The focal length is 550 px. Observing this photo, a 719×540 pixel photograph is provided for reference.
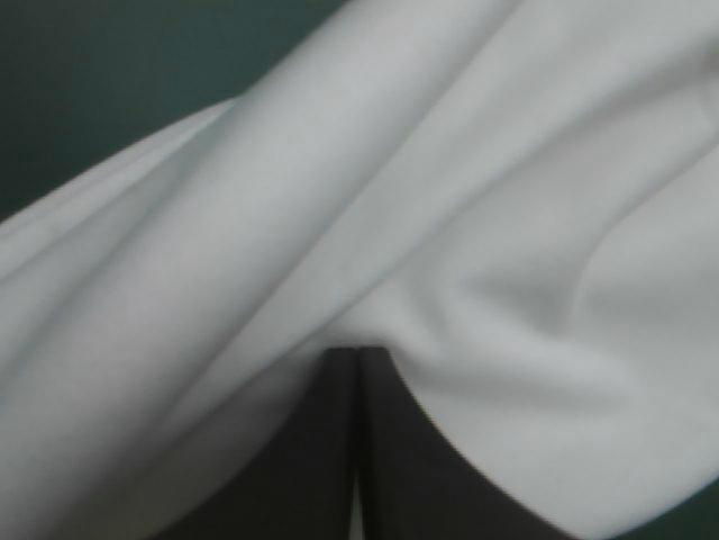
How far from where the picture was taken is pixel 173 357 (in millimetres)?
95

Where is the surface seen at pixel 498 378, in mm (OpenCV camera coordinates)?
(31, 30, 122)

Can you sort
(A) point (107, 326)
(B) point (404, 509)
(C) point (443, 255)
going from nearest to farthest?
(B) point (404, 509), (A) point (107, 326), (C) point (443, 255)

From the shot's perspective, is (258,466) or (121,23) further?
(121,23)

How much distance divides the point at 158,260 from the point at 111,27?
0.149 ft

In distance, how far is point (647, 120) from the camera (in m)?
0.126

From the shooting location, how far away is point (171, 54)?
0.105 metres

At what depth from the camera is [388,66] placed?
100mm

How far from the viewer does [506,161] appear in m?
0.117

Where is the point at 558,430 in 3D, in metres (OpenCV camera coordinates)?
(0.047, 0.043, 0.129)

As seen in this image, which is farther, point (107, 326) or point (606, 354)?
point (606, 354)

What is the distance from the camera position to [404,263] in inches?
4.62

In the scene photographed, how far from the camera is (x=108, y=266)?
9.3 cm

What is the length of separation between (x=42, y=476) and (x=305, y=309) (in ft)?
0.168

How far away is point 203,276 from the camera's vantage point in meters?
0.094

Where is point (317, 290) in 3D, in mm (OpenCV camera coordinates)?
(-7, 10, 109)

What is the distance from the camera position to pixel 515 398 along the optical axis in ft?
0.410

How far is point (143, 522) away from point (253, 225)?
0.064 meters

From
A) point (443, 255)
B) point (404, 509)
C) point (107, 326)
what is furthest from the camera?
point (443, 255)

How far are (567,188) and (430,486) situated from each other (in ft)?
0.255

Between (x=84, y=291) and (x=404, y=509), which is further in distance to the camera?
(x=84, y=291)

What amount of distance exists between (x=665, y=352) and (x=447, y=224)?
0.065 m
